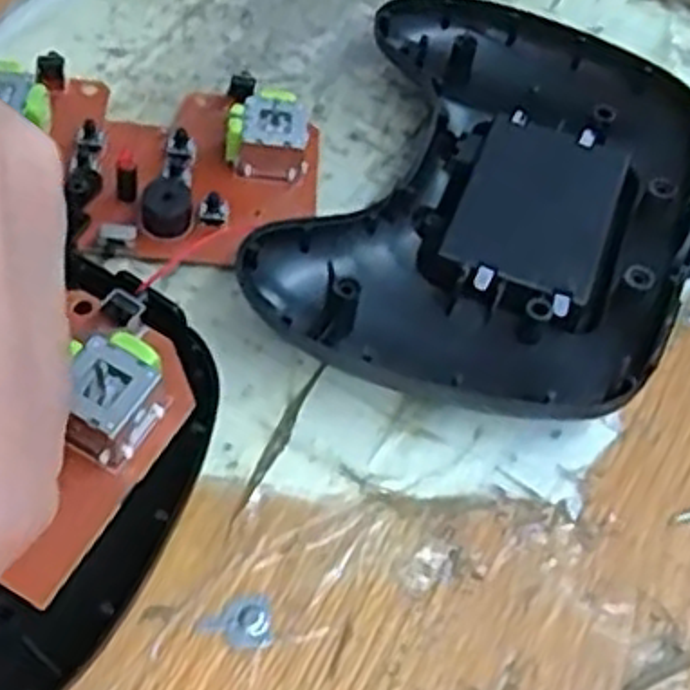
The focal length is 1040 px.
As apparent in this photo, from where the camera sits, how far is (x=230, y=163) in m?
0.256

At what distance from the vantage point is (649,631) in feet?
0.679

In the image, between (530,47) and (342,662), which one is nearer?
(342,662)

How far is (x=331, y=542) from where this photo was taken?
0.209 m

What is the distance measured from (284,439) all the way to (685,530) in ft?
0.279

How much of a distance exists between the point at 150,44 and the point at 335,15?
2.15 inches

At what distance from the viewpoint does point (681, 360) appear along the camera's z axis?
24.6cm

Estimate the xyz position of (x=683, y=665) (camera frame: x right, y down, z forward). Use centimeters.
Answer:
(6.4, 6.1, 20.4)

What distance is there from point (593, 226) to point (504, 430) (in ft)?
0.182

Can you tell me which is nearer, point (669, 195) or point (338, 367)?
point (338, 367)

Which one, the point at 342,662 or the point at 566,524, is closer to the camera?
the point at 342,662

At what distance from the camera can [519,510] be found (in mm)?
217

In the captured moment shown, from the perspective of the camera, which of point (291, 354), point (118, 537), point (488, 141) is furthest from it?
point (488, 141)

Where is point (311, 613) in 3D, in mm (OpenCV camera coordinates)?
(-7, 51, 201)

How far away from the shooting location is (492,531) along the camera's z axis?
214mm

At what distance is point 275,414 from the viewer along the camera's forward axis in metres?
0.223

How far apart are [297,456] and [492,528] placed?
42 millimetres

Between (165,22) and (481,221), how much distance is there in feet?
0.375

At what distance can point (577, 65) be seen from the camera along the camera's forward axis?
27.8cm

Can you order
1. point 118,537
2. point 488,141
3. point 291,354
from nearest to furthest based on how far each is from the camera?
point 118,537 < point 291,354 < point 488,141

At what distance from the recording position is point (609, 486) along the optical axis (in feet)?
0.735

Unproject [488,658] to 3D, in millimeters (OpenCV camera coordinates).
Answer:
(27, 59, 200)

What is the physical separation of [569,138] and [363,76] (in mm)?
60
